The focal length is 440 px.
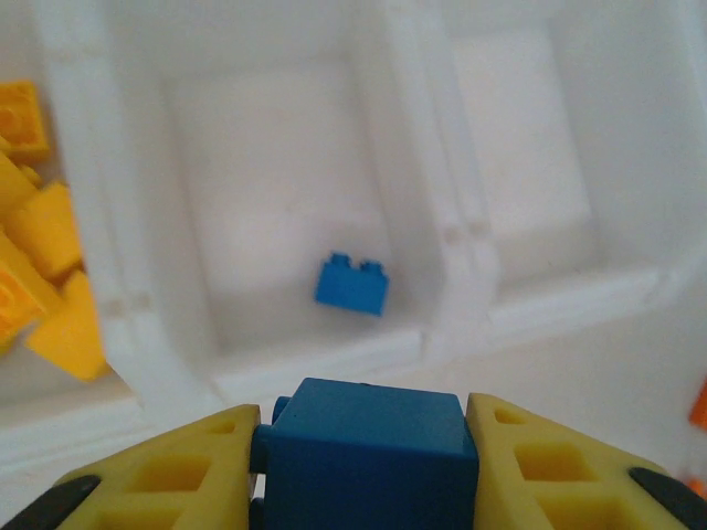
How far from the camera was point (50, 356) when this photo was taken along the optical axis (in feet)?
0.60

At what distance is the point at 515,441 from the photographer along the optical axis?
72mm

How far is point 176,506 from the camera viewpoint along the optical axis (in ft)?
0.19

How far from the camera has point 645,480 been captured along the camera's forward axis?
0.198 ft

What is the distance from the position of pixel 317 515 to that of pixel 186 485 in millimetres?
23

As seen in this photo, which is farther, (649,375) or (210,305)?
(649,375)

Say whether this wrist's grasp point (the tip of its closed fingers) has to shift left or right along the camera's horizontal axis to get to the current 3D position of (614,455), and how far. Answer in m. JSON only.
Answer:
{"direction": "right", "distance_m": 0.039}

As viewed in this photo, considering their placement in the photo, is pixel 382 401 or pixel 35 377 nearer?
pixel 382 401

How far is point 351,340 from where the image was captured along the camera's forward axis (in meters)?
0.19

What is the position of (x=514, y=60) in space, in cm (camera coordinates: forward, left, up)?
(24.7, -9.2, 11.7)

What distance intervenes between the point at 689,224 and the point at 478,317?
0.346 feet

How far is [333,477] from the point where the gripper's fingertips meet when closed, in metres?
0.02

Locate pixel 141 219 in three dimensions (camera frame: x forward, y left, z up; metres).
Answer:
(0.149, 0.073, 0.016)

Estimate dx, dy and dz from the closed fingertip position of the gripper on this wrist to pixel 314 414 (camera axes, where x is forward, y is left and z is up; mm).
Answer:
(-12, 9, 7)

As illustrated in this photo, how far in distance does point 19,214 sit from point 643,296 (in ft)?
0.94

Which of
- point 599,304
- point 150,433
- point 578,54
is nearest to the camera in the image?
point 150,433

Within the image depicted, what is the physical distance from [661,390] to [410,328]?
17.1 cm

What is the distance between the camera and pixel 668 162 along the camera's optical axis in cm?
19.5

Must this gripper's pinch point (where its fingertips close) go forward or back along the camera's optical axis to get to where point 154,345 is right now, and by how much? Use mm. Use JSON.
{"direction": "forward", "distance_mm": 53}

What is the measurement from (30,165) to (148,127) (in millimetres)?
73

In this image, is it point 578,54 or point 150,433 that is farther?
point 578,54

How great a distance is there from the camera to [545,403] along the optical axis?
24.2 centimetres

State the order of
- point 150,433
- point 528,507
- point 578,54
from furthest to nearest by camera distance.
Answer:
point 578,54 > point 150,433 > point 528,507

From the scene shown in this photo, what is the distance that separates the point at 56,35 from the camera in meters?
0.15

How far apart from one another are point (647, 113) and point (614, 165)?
0.104 feet

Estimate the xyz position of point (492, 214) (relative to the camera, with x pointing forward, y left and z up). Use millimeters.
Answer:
(241, -77, 28)

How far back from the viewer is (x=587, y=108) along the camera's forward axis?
0.24 meters
